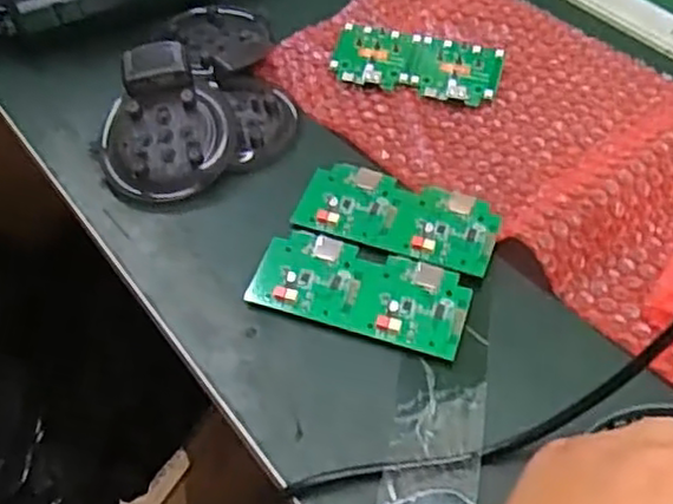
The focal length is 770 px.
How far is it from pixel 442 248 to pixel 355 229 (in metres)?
0.051

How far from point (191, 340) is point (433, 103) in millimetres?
233

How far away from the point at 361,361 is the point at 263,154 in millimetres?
160

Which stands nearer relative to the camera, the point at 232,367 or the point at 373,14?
the point at 232,367

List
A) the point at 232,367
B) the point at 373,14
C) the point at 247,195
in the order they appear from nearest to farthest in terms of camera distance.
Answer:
the point at 232,367 → the point at 247,195 → the point at 373,14

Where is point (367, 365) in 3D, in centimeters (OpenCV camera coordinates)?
(1.6, 5.8, 41.3)

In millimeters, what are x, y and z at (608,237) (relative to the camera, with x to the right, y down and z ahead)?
(152, -9, 443)

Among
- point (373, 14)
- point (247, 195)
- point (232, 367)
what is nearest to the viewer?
point (232, 367)

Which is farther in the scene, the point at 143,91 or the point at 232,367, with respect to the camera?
the point at 143,91

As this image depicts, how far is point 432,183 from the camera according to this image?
1.577 ft

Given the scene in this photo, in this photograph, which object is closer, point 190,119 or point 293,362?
point 293,362

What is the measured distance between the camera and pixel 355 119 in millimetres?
513

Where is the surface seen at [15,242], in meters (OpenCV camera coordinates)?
(-0.412, -0.014, 0.980)

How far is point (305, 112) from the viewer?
1.706ft

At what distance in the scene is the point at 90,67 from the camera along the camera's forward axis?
1.770 feet

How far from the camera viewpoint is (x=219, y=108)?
1.617ft

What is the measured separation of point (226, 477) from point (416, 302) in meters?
0.232

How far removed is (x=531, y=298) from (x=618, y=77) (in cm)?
19.6

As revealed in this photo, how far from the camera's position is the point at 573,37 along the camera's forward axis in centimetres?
56.2

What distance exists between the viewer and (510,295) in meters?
0.439

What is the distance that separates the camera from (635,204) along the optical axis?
1.484 ft

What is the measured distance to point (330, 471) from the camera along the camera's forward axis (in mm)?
369

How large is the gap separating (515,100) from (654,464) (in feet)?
0.970
